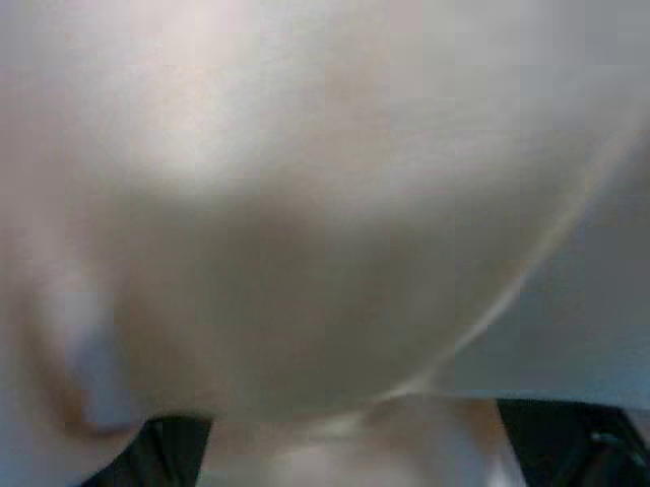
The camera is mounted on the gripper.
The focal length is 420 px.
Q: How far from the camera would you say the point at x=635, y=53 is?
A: 9.0 cm
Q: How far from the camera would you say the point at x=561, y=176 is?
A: 8.9 cm
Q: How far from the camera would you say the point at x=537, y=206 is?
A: 8.7 cm
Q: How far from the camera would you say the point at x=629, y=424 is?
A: 6.2 cm
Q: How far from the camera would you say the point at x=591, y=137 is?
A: 9.0 cm
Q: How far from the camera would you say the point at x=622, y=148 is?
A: 8.8 cm
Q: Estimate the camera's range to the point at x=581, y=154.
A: 8.9 cm
